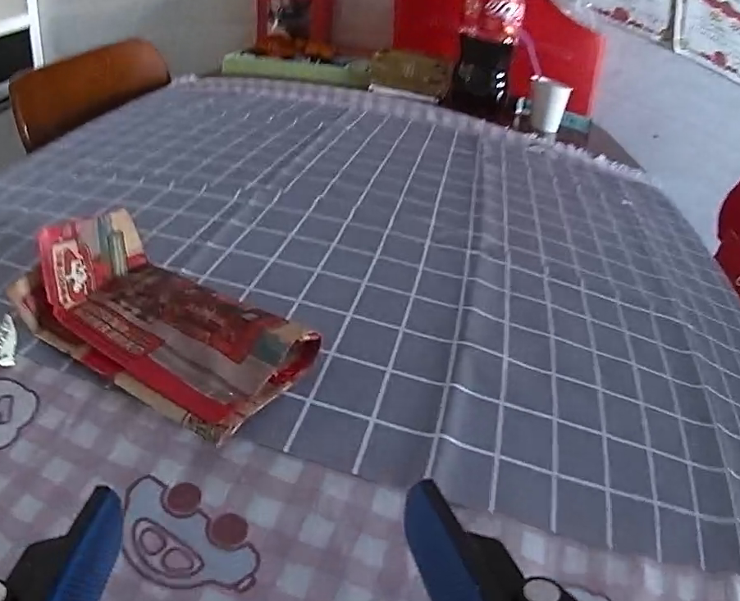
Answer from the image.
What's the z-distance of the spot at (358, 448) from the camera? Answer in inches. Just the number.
9.2
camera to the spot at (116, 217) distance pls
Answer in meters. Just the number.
0.299
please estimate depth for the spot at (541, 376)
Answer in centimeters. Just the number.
29.5
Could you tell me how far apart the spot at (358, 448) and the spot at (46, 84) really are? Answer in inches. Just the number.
29.5
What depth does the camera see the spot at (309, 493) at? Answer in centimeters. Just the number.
20.8
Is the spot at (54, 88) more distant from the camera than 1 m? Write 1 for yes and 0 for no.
0
